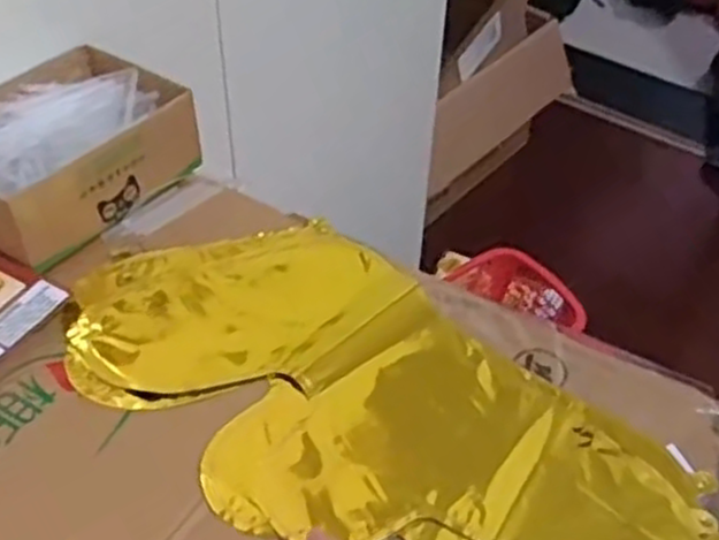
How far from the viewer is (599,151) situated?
6.701 feet

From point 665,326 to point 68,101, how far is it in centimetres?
173.2

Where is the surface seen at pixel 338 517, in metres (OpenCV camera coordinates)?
(-0.012, 0.145, 0.490)

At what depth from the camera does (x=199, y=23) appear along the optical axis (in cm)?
86.0

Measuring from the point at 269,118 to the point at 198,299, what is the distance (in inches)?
36.16

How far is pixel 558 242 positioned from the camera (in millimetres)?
2038

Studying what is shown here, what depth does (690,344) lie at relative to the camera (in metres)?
2.058

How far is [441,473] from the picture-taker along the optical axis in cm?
50.8

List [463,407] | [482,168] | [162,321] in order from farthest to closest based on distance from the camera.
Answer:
[482,168], [162,321], [463,407]

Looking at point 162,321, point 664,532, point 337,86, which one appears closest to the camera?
point 664,532

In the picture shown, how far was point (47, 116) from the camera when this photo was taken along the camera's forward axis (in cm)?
66.7

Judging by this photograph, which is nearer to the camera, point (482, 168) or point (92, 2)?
point (92, 2)

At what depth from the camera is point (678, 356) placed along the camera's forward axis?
207.4 cm

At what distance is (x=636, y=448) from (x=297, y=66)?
104.2 centimetres

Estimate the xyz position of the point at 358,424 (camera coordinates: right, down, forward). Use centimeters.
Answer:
(-0.1, 9.8, 53.8)

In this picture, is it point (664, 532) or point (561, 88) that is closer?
point (664, 532)

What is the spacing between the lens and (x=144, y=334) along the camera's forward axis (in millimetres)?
592

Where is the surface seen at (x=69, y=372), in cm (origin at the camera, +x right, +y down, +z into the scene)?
(-19.2, 6.9, 56.6)

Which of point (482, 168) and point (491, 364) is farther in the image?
point (482, 168)

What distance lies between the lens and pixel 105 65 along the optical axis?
740mm

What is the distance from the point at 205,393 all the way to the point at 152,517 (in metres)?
0.095

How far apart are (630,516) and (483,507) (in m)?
0.087

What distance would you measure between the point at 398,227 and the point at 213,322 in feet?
3.166
